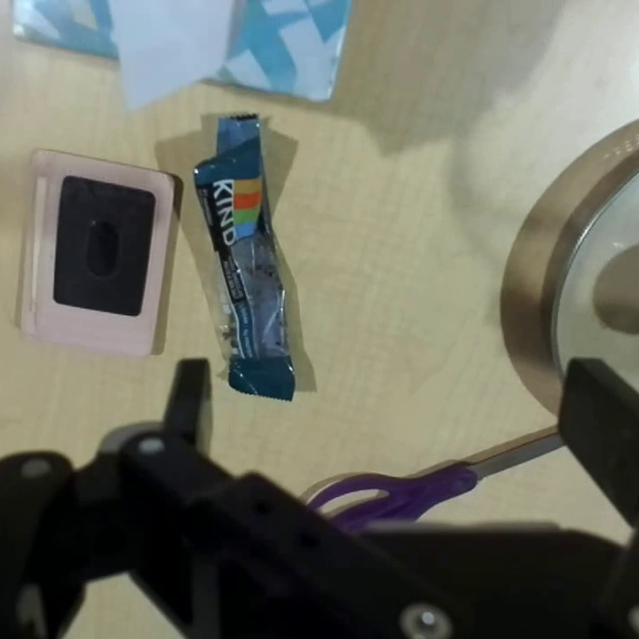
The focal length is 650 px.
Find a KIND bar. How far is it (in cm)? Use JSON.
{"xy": [231, 174], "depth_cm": 33.4}
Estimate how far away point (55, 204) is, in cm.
36.2
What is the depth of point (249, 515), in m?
0.09
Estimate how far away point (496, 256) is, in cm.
37.5
